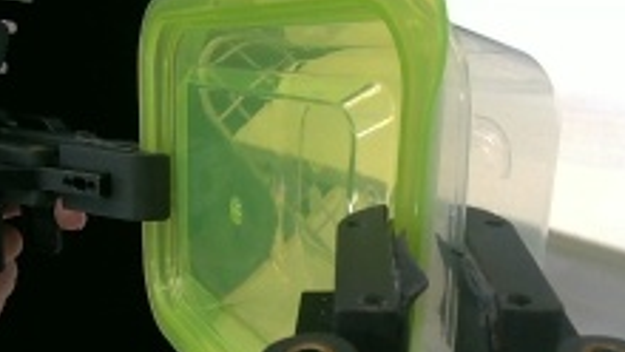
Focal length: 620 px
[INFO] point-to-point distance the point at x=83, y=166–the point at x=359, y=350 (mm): 194
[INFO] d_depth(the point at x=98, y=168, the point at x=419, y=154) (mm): 146
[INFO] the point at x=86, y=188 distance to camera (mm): 242
